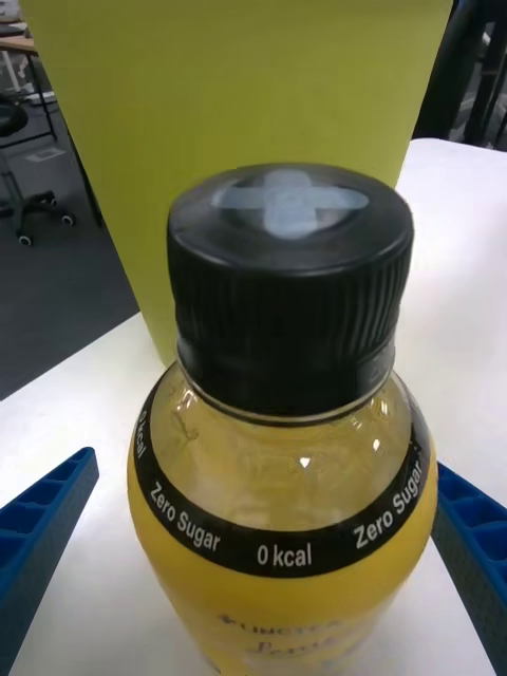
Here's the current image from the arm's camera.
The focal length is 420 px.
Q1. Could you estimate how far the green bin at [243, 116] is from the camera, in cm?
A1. The depth is 14.9 centimetres.

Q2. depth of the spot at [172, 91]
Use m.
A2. The depth is 0.144 metres.

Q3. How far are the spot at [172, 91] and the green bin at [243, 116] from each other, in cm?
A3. Around 2.6 centimetres.

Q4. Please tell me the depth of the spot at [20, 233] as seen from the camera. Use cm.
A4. Close to 182.1 centimetres.

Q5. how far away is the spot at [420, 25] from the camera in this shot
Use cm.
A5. Approximately 15.0 centimetres.

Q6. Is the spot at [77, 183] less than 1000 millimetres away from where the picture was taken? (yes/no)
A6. No.

